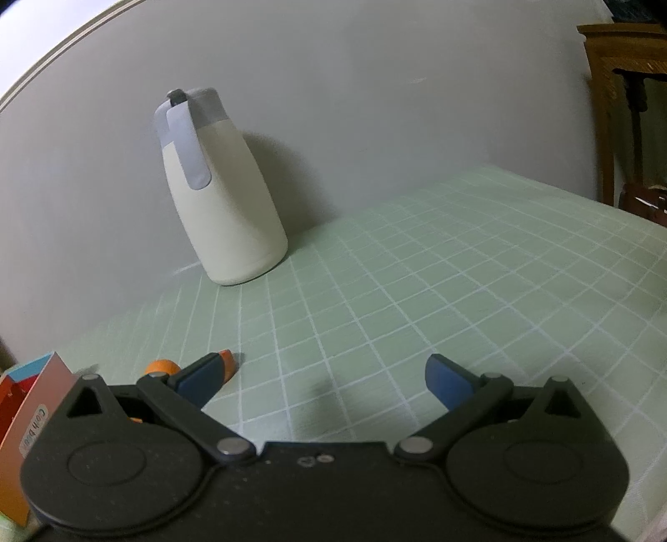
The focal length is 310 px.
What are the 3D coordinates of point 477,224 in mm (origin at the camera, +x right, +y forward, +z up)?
(188, 348, 74)

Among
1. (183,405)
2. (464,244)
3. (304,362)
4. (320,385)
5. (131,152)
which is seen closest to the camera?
(183,405)

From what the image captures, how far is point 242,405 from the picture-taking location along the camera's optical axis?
0.218 meters

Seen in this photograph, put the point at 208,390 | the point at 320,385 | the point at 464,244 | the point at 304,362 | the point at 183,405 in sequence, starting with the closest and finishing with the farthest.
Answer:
the point at 183,405, the point at 208,390, the point at 320,385, the point at 304,362, the point at 464,244

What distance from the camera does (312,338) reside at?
264mm

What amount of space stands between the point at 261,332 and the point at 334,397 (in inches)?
4.81

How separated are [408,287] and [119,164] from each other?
1.627 feet

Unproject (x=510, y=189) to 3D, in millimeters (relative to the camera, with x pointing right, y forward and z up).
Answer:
(290, 410, 148)

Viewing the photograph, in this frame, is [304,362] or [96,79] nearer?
[304,362]

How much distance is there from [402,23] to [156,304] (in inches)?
25.39

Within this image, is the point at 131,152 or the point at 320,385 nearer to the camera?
the point at 320,385

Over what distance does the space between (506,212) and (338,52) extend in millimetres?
365

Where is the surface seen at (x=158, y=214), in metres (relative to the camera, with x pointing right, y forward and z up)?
(-0.288, 0.467, 0.118)

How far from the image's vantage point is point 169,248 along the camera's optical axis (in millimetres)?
494

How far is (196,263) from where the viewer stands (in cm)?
51.4

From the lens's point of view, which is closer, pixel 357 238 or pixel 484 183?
pixel 357 238

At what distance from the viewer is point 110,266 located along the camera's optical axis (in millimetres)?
482

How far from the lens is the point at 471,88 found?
46.5 centimetres

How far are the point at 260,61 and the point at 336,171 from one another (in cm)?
23.0

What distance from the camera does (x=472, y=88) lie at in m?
0.466

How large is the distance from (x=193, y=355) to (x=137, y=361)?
95 millimetres

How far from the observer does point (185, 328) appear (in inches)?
13.87

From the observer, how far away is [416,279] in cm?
29.2
